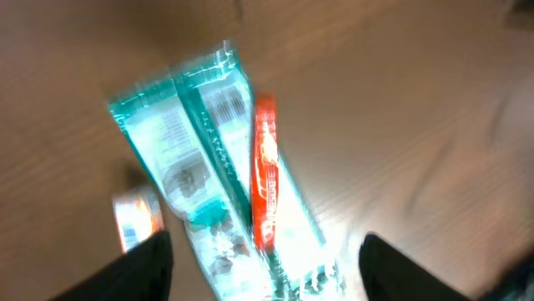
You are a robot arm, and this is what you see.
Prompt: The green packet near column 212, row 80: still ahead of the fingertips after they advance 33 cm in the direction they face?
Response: No.

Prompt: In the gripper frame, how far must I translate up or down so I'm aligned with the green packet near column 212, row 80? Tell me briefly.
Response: A correction of 1.6 cm up.

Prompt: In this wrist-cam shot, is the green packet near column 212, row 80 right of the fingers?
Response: No.

